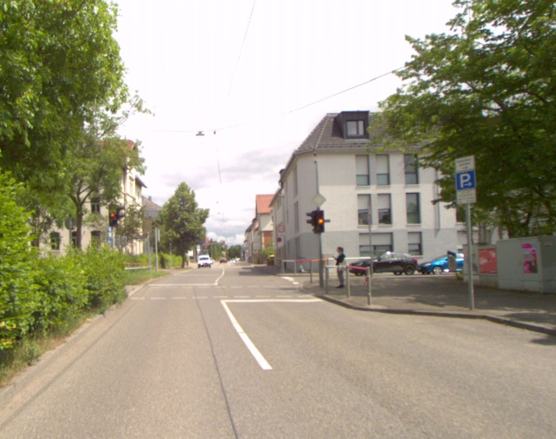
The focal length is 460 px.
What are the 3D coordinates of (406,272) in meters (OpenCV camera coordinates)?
(7.61, 3.39, 31.06)

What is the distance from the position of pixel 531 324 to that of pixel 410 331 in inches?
94.8

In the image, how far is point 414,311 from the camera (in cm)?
1209

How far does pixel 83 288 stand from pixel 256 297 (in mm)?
8488

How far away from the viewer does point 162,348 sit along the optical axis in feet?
25.2

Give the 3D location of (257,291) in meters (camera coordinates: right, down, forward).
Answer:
(-0.97, 2.91, 18.72)

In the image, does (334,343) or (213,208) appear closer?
(334,343)

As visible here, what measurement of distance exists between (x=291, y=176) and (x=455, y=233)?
1320 centimetres

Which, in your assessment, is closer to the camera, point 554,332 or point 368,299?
point 554,332

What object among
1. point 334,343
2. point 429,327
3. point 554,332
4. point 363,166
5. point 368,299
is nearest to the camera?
point 334,343

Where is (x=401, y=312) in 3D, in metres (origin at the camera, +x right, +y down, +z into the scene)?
(2.83, 2.29, 11.90)

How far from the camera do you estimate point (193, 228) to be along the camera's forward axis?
5632 cm

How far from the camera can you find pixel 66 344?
7.29 m

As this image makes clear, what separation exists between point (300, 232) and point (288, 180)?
8.87 m

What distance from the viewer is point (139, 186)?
215ft

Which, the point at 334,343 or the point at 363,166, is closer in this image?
the point at 334,343

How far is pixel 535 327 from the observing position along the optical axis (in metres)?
10.0

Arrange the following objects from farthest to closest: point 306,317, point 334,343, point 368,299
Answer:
1. point 368,299
2. point 306,317
3. point 334,343

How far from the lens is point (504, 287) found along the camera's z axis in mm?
15387

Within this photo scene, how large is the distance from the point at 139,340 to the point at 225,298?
769cm

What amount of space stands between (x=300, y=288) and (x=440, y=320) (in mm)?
9606

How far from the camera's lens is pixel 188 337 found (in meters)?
8.70

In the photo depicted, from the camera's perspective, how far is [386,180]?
3593 cm
